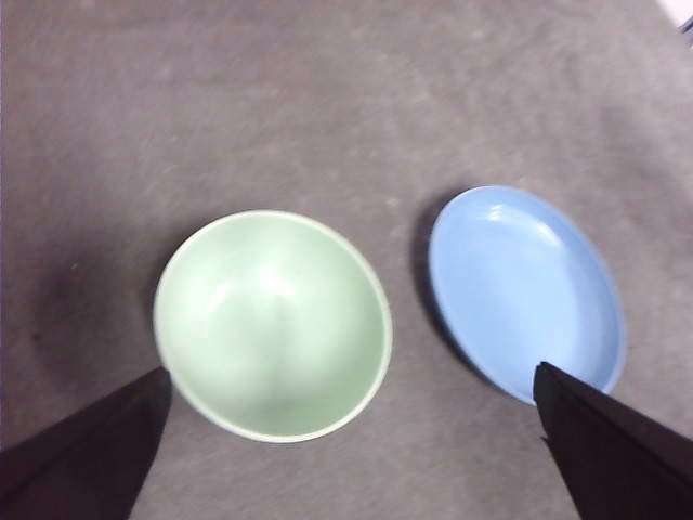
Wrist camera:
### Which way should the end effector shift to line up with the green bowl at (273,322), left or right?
left

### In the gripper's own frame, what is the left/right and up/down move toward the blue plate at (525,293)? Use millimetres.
right: 151, down: 110

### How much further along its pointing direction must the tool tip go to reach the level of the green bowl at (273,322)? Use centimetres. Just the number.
19.0

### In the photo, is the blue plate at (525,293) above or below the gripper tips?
above

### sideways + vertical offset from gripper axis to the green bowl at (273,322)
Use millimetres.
left: 56, down: 84

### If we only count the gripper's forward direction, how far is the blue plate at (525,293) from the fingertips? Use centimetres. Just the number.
29.7

